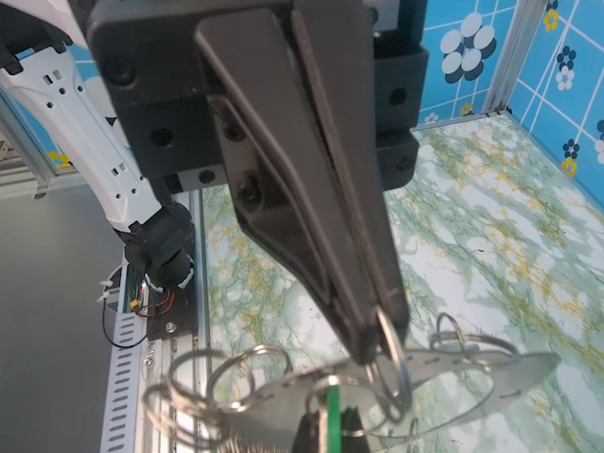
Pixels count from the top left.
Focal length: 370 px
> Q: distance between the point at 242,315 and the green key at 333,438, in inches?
Measured point to point, the point at 242,315 and the green key at 333,438 are 20.0 inches apart.
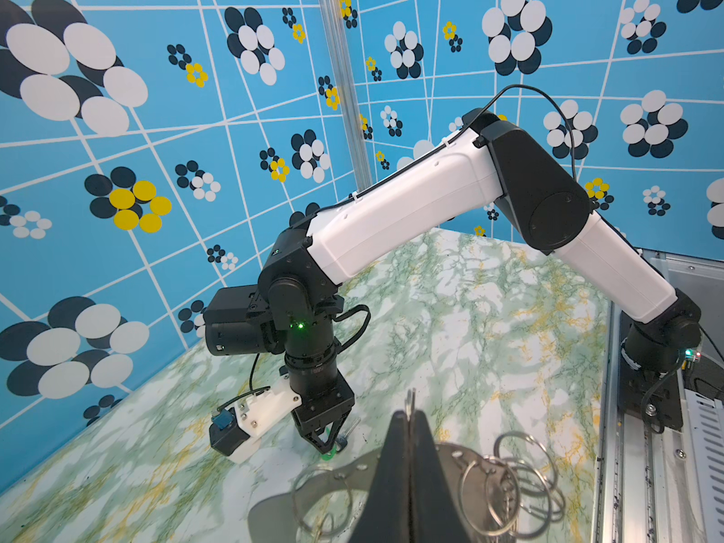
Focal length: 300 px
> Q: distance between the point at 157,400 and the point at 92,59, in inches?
Measured point to point, the point at 157,400 and the point at 92,59 are 20.2 inches apart.
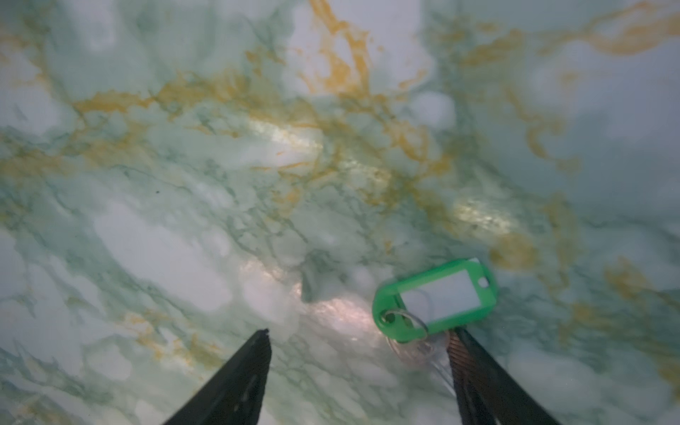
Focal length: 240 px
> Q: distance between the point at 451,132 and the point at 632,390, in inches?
Measured point to point, the point at 451,132 and the point at 632,390 are 4.4 inches apart.
